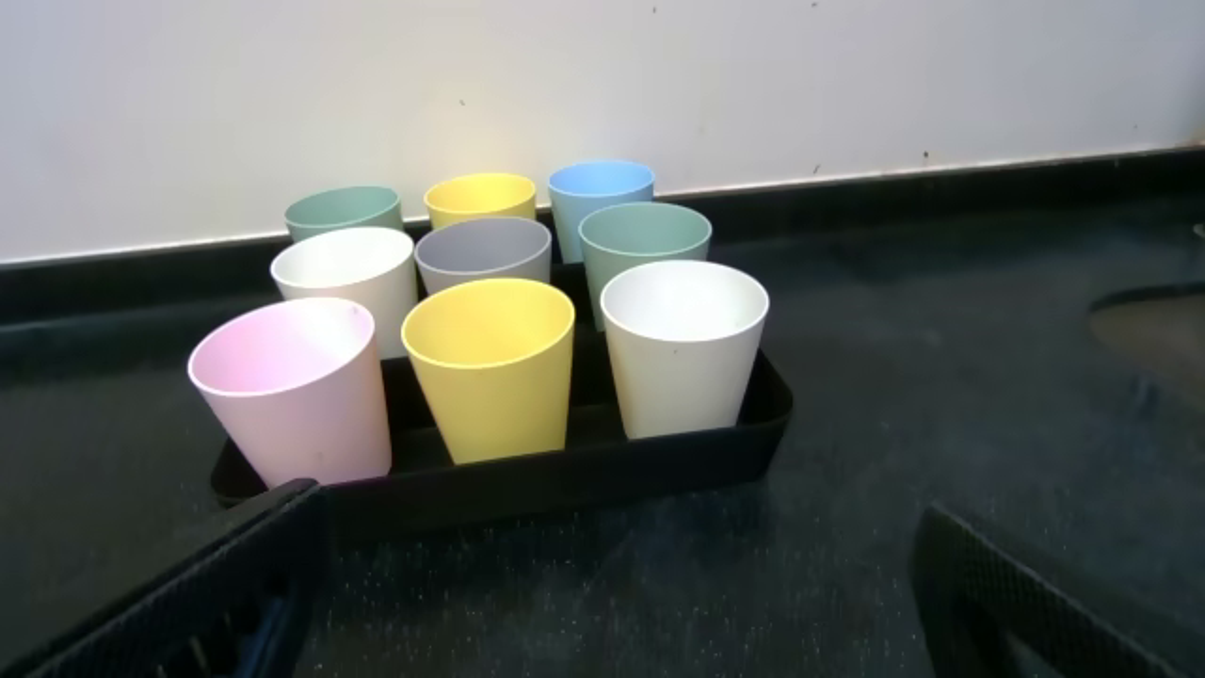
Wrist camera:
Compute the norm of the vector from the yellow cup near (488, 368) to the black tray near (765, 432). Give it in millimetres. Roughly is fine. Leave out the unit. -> 127
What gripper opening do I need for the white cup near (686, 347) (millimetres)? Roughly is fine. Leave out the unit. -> 66
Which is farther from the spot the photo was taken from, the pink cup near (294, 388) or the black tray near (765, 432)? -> black tray
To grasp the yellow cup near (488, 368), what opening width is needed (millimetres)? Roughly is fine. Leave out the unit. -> 64
